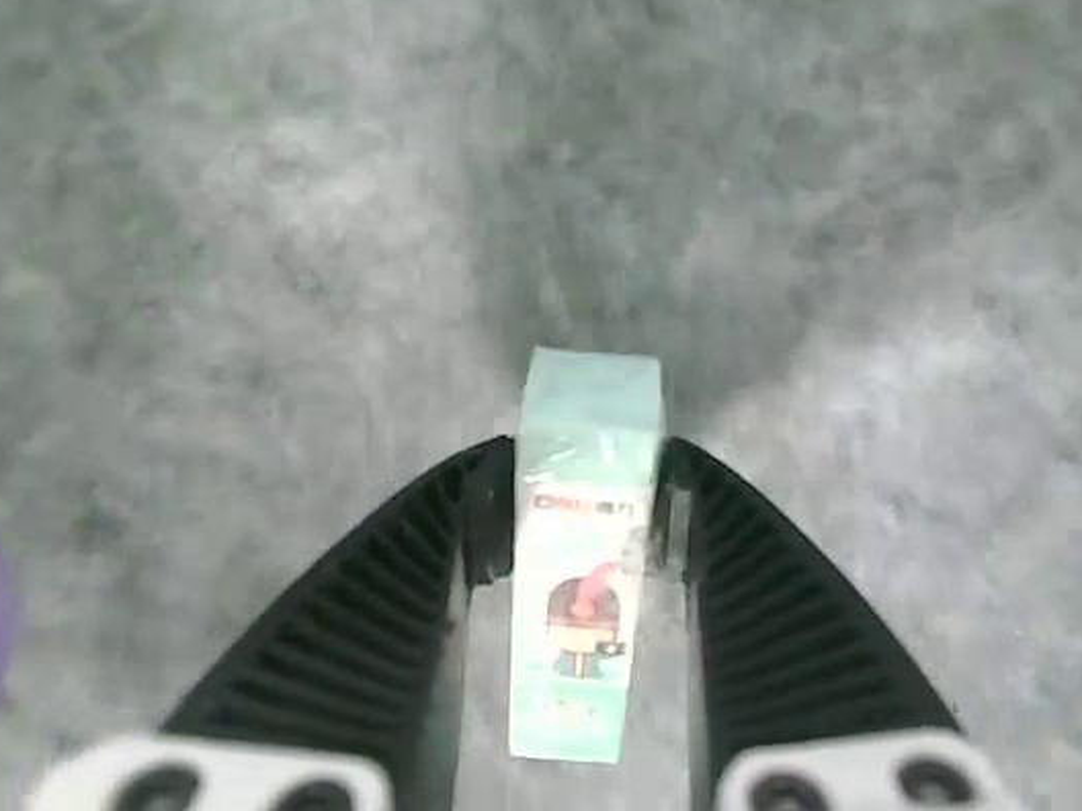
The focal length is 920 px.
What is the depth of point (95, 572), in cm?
14.5
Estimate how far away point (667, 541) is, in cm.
11.8
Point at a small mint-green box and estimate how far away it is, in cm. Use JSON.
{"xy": [576, 629], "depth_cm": 12.5}
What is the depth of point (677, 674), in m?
0.162
